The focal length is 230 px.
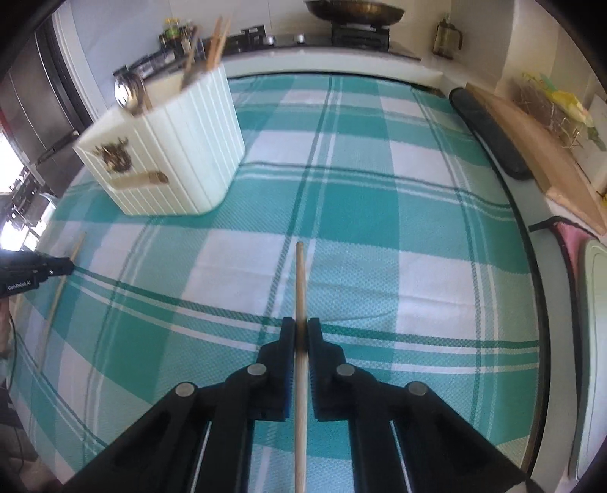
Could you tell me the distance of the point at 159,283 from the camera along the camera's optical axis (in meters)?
0.192

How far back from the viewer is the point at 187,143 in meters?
0.156

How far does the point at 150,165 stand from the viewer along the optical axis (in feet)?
0.525

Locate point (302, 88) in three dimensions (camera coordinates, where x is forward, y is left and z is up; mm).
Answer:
(370, -6, 347)

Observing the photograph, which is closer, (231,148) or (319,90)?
(231,148)

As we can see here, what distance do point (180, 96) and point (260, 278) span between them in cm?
16.1

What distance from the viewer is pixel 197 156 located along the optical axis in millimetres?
172

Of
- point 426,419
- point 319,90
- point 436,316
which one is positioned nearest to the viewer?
point 426,419

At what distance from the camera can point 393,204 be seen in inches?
8.43

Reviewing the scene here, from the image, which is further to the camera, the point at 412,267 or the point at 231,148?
the point at 231,148

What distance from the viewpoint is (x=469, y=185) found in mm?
224

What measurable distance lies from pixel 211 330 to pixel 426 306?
6.74 inches

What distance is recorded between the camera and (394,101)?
0.333 meters

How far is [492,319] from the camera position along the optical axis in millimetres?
150

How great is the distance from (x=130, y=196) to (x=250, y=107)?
26.4 centimetres

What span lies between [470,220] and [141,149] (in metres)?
0.324

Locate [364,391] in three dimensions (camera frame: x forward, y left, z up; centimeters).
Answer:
(6.1, -1.9, -3.9)
